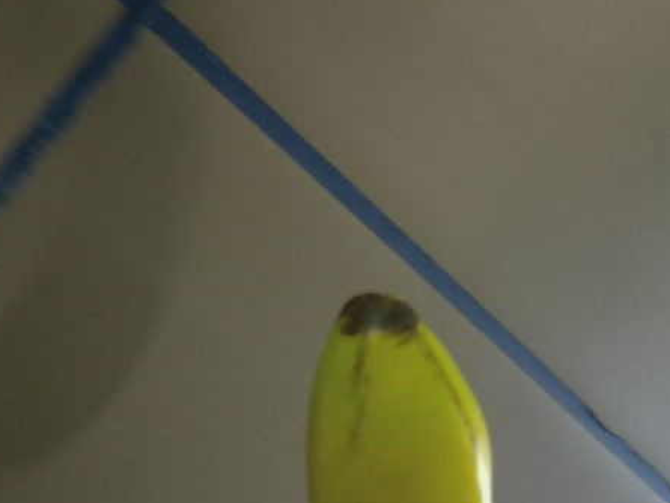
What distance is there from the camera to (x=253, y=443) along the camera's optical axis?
1.040 ft

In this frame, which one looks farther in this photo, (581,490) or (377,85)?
(581,490)

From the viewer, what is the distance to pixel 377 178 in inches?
12.74

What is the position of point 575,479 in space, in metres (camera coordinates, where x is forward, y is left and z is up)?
(0.419, -0.145, -0.137)

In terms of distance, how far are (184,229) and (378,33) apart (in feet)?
0.401

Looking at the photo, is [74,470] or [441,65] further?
[441,65]

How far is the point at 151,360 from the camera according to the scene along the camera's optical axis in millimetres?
289

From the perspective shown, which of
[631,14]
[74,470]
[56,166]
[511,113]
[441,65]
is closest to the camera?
[56,166]

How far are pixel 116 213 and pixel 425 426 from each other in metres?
0.182

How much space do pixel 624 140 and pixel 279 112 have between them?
21.0 centimetres

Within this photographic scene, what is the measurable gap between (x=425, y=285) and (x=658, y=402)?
8.01 inches

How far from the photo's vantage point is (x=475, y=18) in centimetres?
33.4

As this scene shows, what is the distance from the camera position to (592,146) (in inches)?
15.08

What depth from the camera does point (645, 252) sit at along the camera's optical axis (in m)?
0.417

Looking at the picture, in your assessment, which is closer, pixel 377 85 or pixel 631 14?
pixel 377 85

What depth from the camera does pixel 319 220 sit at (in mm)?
314

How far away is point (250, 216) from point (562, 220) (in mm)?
181

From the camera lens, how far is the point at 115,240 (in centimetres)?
27.4

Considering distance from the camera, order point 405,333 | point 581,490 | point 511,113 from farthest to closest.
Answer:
point 581,490
point 511,113
point 405,333

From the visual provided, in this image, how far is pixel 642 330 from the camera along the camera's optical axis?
426mm

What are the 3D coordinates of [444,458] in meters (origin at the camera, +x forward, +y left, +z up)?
(0.130, -0.020, -0.038)

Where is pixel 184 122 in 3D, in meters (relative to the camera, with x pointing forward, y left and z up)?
(0.279, 0.060, 0.051)

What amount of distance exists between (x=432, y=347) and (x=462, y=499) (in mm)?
29
